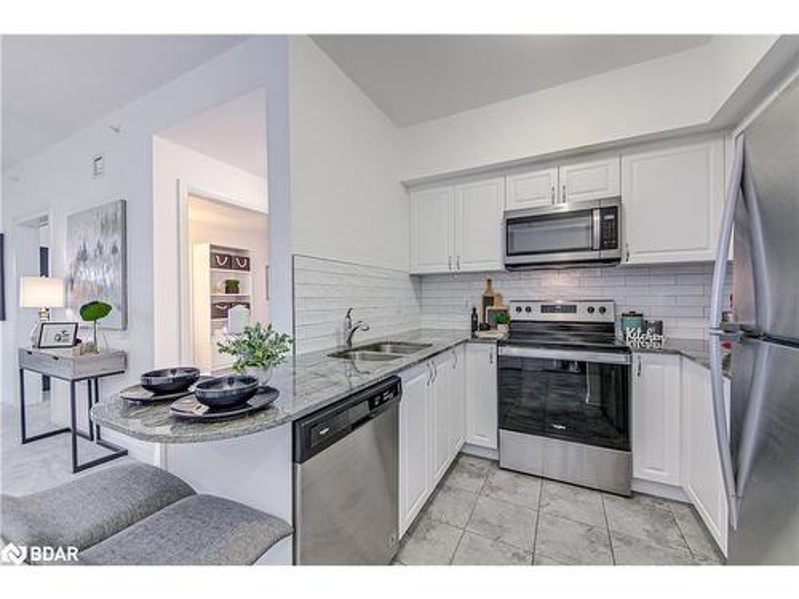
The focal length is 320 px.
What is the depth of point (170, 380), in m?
1.05
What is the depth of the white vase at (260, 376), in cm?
116.0
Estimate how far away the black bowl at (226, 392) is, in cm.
89.2
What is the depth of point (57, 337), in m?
2.68
